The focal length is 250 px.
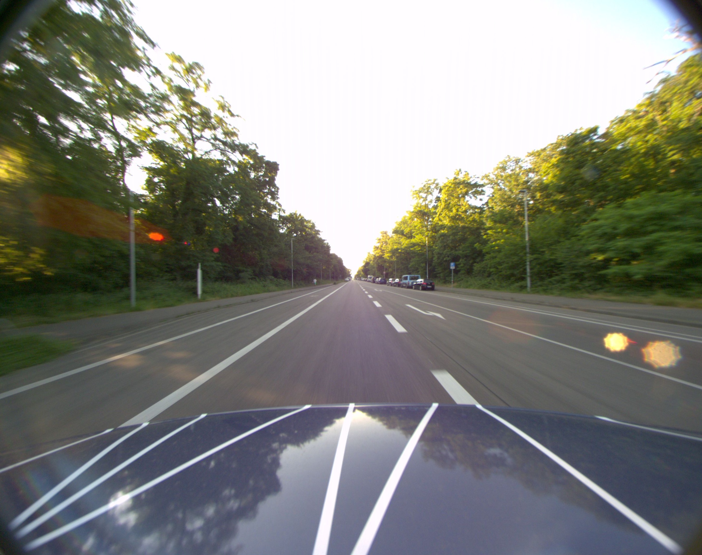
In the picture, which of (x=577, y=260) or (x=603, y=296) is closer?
(x=603, y=296)

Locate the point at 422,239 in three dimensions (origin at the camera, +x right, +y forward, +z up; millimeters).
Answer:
(12559, 44444, 7241)

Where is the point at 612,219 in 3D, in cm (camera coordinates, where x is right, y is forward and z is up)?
(1709, 1619, 398)

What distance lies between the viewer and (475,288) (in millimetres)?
28237

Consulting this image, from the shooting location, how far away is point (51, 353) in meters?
5.61

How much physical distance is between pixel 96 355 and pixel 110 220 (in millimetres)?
7744

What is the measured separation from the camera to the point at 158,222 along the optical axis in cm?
2190

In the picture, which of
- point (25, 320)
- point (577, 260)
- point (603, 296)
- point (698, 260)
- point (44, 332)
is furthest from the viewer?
point (577, 260)

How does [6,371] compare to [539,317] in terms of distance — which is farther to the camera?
[539,317]

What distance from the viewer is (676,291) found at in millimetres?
12120

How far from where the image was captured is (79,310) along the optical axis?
1194 centimetres

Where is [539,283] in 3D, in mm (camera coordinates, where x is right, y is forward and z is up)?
(15048, 19777, -277)

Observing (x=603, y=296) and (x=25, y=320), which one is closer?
(x=25, y=320)

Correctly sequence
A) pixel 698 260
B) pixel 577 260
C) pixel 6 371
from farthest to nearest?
pixel 577 260
pixel 698 260
pixel 6 371

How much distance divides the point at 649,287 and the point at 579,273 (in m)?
3.13

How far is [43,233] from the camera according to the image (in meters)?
8.44

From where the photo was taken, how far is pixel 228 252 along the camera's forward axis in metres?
33.3

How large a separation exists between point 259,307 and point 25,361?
10.9 m

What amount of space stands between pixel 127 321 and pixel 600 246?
85.5ft

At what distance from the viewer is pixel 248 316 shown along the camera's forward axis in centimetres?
1202

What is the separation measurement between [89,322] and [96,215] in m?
4.91

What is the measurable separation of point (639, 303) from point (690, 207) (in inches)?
357

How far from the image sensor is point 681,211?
13.4 metres
